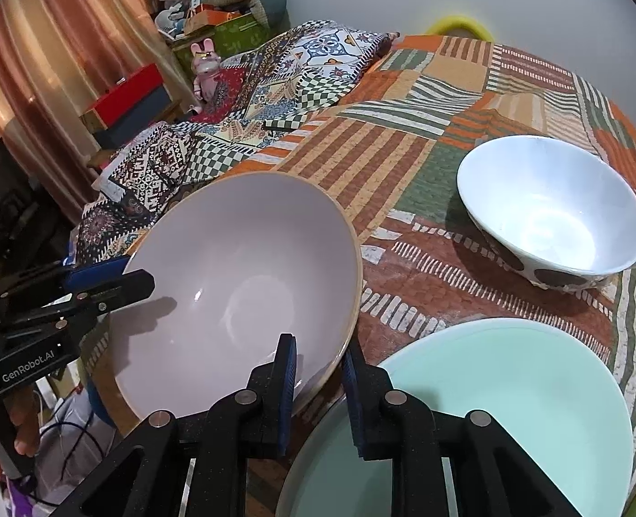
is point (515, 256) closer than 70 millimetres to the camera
no
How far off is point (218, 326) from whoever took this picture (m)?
roughly 0.174 metres
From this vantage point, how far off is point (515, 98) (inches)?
roughly 12.1 inches
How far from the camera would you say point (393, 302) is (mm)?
roughly 157 millimetres
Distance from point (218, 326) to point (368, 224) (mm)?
roughly 128 millimetres
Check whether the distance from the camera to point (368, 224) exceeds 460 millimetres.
no
